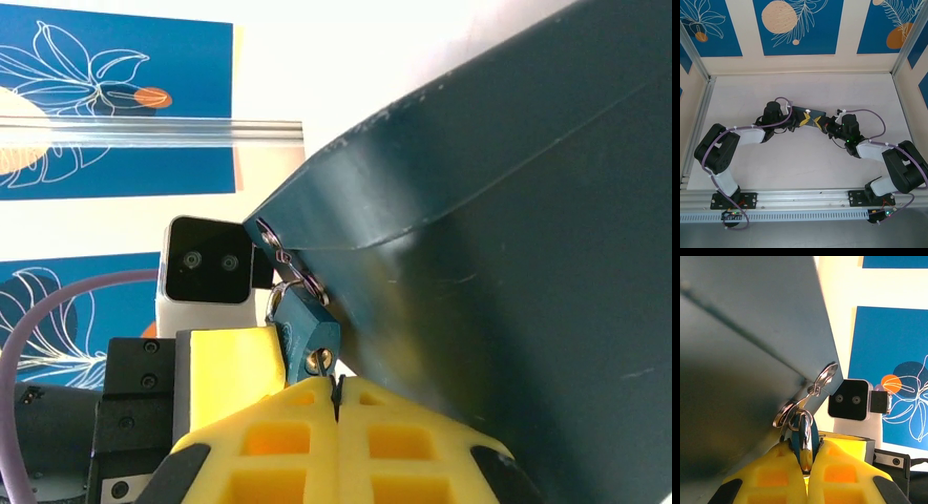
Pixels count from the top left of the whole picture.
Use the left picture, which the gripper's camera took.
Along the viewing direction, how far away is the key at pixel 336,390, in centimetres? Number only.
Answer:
8.3
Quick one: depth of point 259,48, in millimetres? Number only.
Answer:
612
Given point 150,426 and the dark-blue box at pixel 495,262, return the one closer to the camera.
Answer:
dark-blue box at pixel 495,262
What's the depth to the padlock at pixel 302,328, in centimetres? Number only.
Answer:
11.5
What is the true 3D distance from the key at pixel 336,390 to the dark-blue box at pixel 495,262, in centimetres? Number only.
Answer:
4.1
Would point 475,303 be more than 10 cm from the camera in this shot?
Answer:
No
